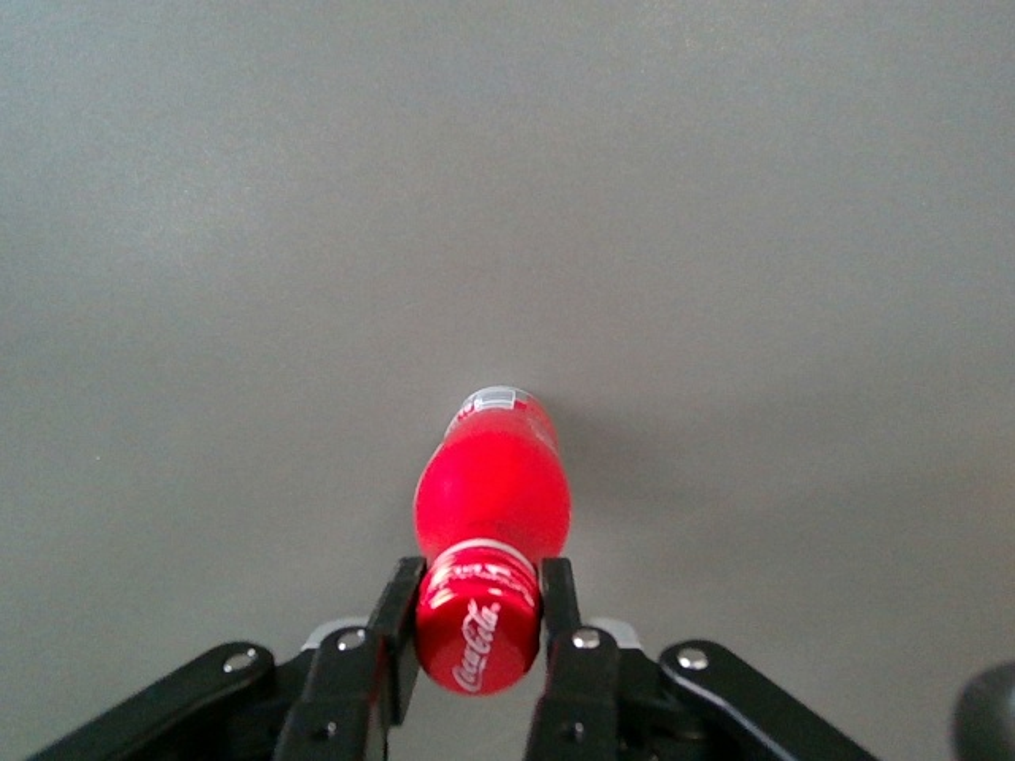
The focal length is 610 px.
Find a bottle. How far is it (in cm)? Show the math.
Pixel: (492, 492)
Edges: (419, 540), (565, 540)
Apparent span = 565 - 419 = 146 px
Real span ≈ 4.2 cm
Depth = focal length * real span / apparent span = 610 * 4.2 / 146 = 17.5 cm
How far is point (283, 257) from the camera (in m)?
0.294
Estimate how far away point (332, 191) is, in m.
0.289
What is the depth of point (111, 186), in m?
0.287
